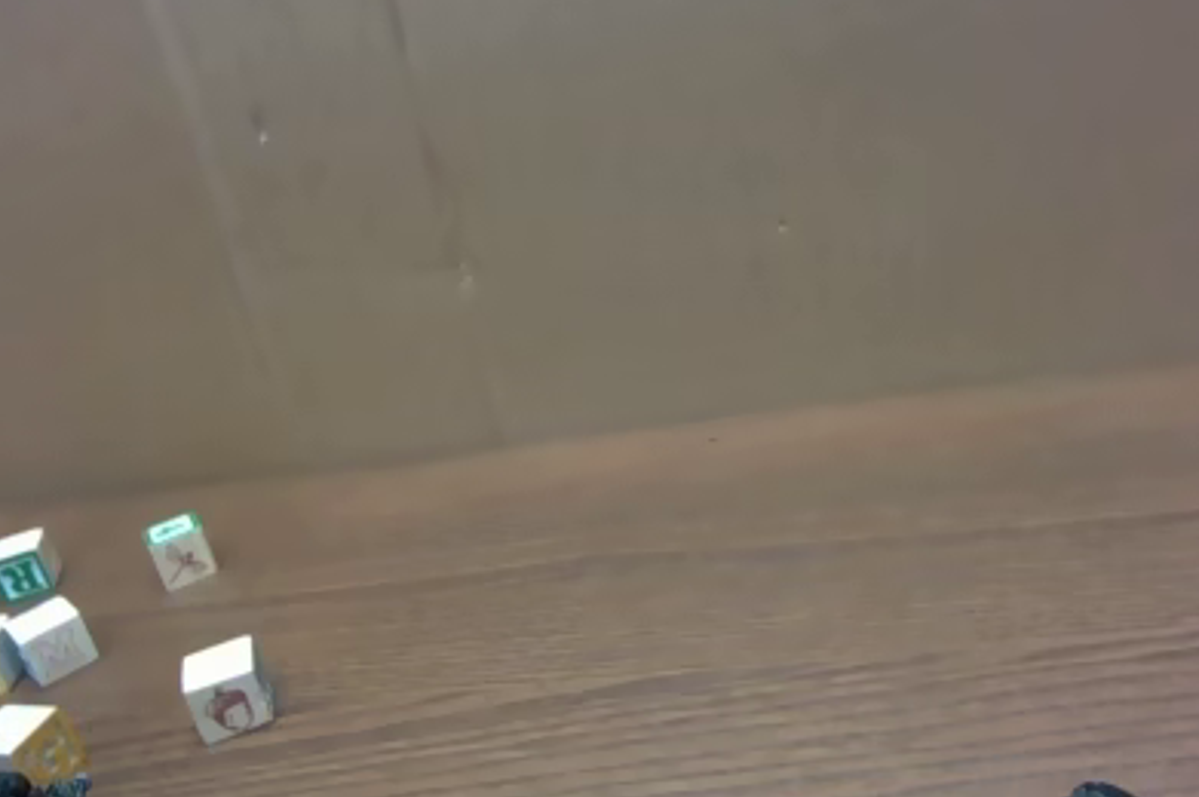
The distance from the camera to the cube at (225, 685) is 41.7 cm.
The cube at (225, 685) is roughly 3.4 cm across.
